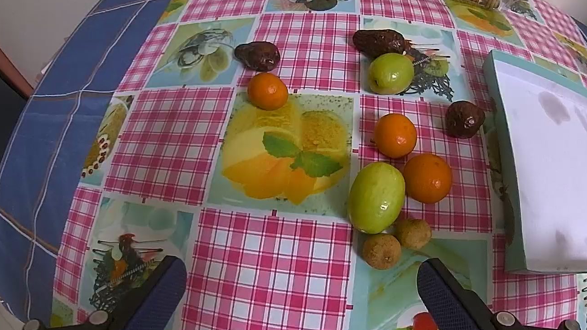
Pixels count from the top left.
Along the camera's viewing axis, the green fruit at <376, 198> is 6.9 inches out.
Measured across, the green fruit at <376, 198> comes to 1.4 inches.
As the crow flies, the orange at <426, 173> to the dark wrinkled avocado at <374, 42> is 5.7 inches.
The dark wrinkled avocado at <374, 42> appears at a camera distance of 9.7 inches.
